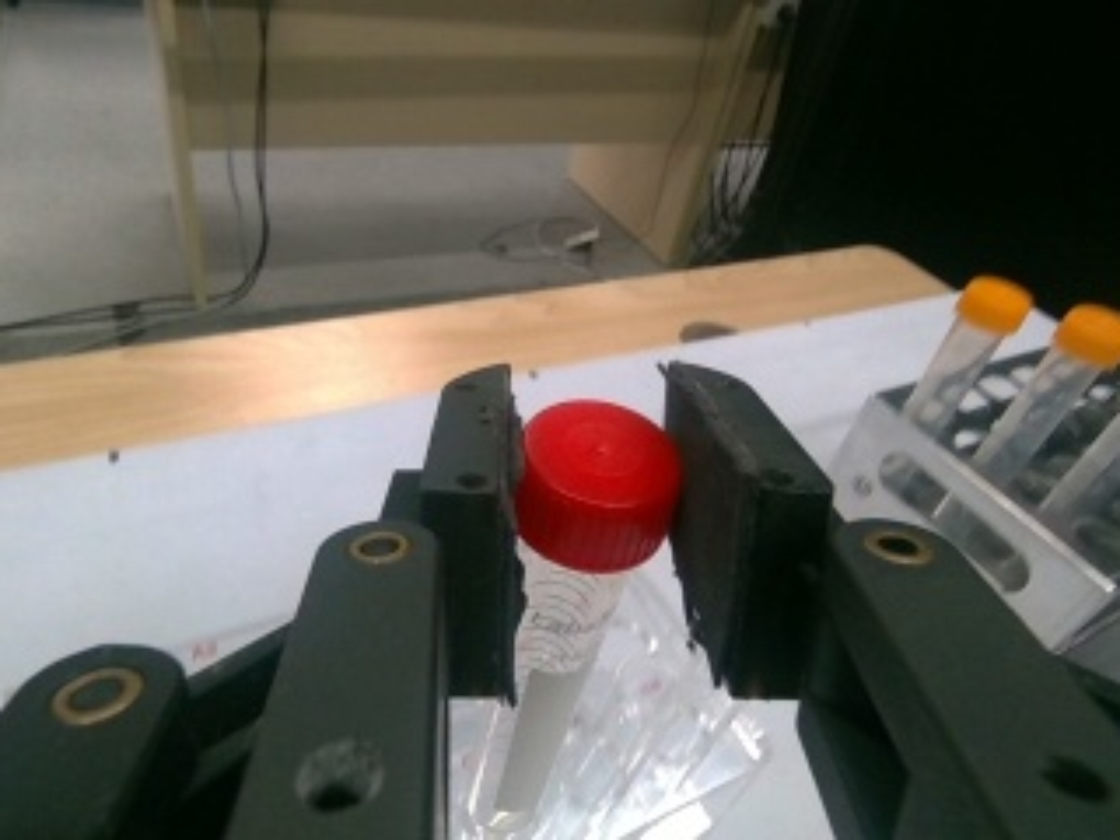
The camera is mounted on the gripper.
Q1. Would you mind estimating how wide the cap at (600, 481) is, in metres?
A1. From the image, the width of the cap at (600, 481) is estimated at 0.019 metres.

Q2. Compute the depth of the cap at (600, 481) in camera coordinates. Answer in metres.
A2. In this image, the depth of the cap at (600, 481) is roughly 0.090 metres.

